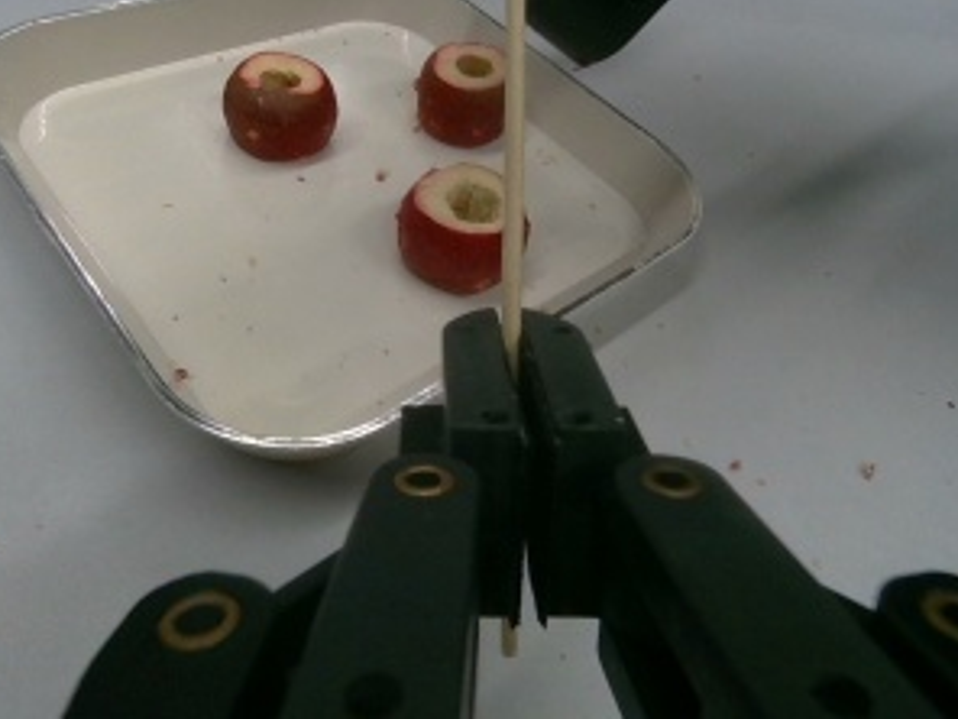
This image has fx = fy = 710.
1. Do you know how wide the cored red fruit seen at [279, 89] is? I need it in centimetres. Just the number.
2.8
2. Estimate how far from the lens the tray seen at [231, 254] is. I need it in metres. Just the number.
0.166
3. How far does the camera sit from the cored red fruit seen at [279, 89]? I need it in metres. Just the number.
0.180
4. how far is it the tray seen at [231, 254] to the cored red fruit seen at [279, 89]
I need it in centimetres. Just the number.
4.7
